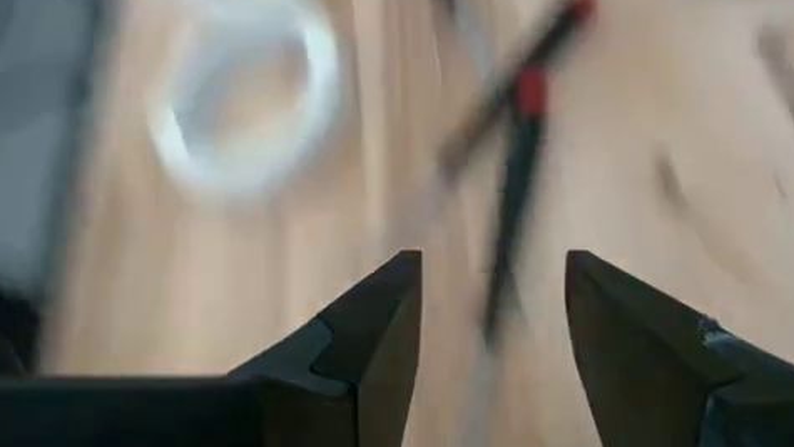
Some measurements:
**Question:** In the real world, how wide is the tape roll near <243, 171> (mm)? Just the number.
**Answer:** 113

**Question:** What is the distance between the camera and the tape roll near <243, 171> (mm)? Just the number.
**Answer:** 262

